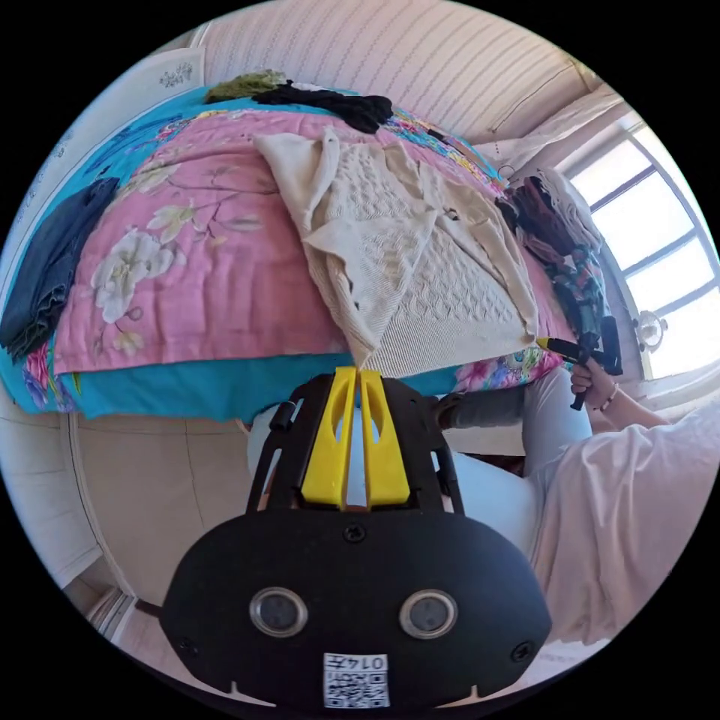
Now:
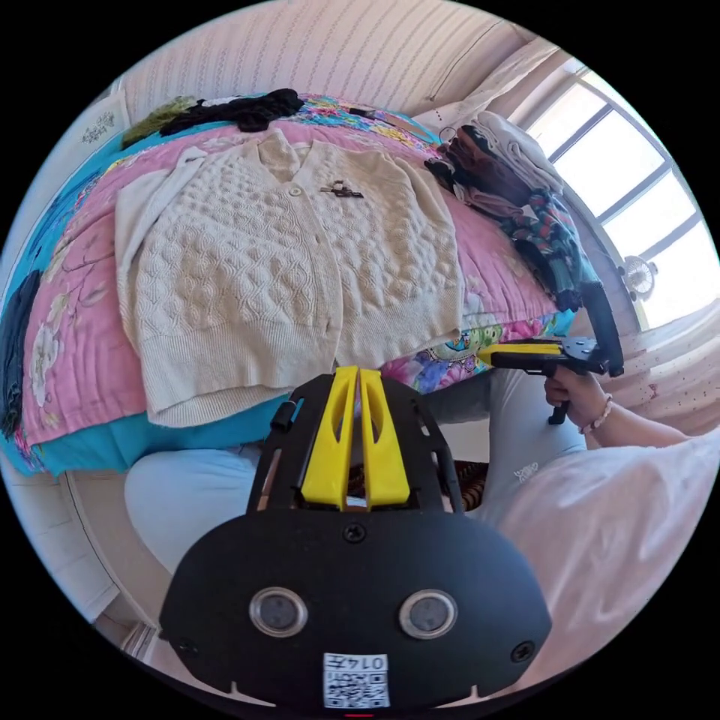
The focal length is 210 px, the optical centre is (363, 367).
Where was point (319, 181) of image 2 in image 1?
[437, 203]
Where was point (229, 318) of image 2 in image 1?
[413, 297]
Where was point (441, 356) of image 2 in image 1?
[509, 363]
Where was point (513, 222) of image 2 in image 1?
[555, 267]
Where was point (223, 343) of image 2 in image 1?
[406, 314]
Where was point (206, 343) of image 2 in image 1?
[393, 310]
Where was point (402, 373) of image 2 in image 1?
[485, 370]
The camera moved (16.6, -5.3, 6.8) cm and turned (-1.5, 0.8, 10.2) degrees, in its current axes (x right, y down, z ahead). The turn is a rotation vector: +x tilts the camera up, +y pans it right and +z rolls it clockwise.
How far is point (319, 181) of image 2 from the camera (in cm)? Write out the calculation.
Same point in image 1: (437, 203)
Lens distortion: too large to triangulate
Depth by eye: about 28.2 cm
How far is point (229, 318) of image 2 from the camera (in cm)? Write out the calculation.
Same point in image 1: (413, 297)
Lens distortion: too large to triangulate
Depth by eye: about 17.1 cm
